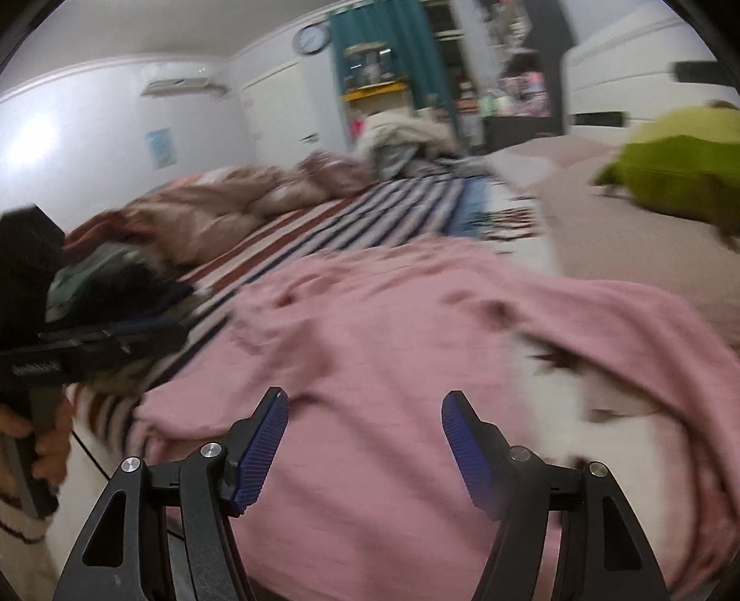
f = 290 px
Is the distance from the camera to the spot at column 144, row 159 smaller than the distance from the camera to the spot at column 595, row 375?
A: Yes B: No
B
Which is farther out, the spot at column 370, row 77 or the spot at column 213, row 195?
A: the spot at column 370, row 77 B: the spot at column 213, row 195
A
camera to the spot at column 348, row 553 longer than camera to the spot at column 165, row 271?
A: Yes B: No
B
